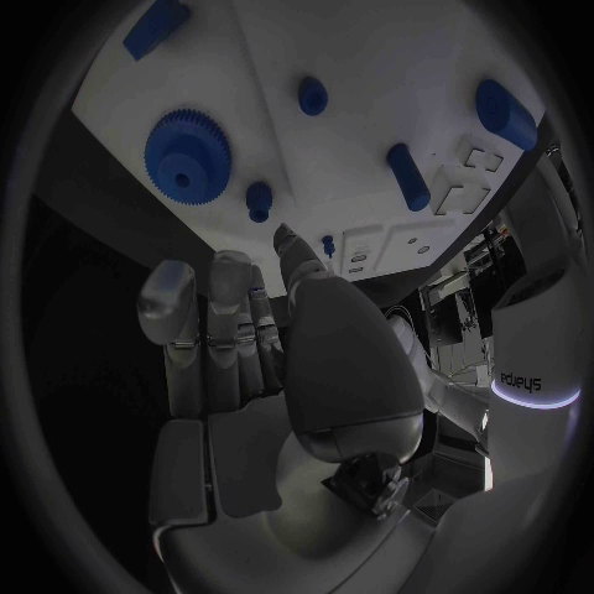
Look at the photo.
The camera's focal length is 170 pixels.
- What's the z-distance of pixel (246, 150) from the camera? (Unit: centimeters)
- Its depth is about 9.6 cm.
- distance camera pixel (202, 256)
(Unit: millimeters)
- That's 204 mm.
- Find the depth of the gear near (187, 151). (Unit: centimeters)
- The depth is 7.1 cm.
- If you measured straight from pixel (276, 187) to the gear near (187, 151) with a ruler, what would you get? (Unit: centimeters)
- Somewhere around 7.5 cm.
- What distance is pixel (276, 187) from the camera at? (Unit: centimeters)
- It's 12.8 cm away.
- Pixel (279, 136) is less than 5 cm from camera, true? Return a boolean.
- False
